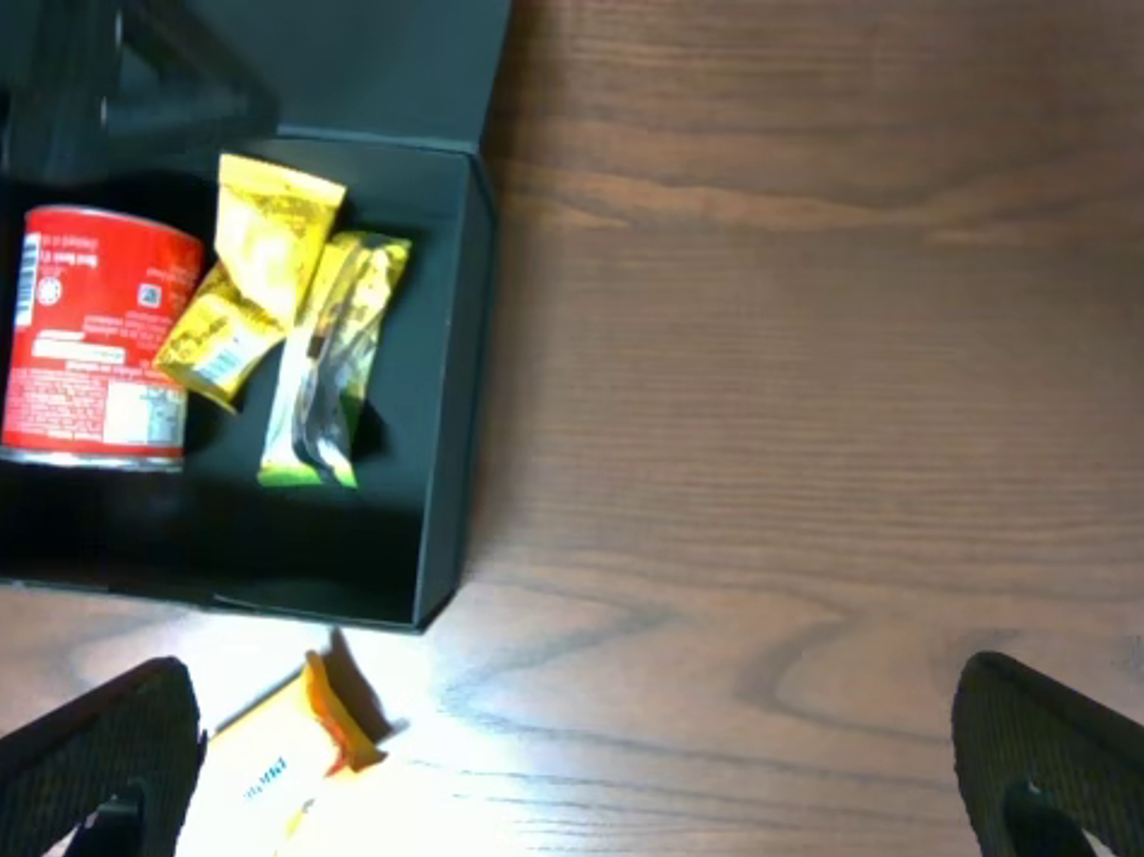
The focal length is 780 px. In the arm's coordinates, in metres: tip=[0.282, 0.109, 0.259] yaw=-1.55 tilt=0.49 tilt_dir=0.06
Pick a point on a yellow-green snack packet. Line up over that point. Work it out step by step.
Yellow-green snack packet: pixel (333, 340)
Spot straight below the gripper: (578, 541)
Gap right in the image: about -0.103 m
Gap up in the image: about 0.086 m
Image right, in the arm's axes = (cos(yaw), sin(yaw)) = (cos(-1.55), sin(-1.55)) = (0.021, -1.000)
Image up, in the arm's axes = (-sin(yaw), cos(yaw)) = (1.000, 0.021)
Move = gap right * image right + gap up * image up = -0.103 * (0.021, -1.000) + 0.086 * (1.000, 0.021) = (0.084, 0.105) m
Target = tip + move = (0.282, 0.109) + (0.084, 0.105) = (0.366, 0.214) m
Length of the move = sqrt(0.084^2 + 0.105^2) = 0.134 m
Lined up to begin with (within 0.02 m)? 0.134 >= 0.02, so no
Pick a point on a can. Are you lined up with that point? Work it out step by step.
Can: pixel (107, 263)
Spot straight below the gripper: (578, 541)
Gap right in the image: about -0.184 m
Gap up in the image: about 0.112 m
Image right, in the arm's axes = (cos(yaw), sin(yaw)) = (cos(-1.55), sin(-1.55)) = (0.021, -1.000)
Image up, in the arm's axes = (-sin(yaw), cos(yaw)) = (1.000, 0.021)
Move = gap right * image right + gap up * image up = -0.184 * (0.021, -1.000) + 0.112 * (1.000, 0.021) = (0.108, 0.186) m
Target = tip + move = (0.282, 0.109) + (0.108, 0.186) = (0.390, 0.295) m
Length of the move = sqrt(0.108^2 + 0.186^2) = 0.215 m
Lined up (within 0.02 m)? 0.215 >= 0.02, so no
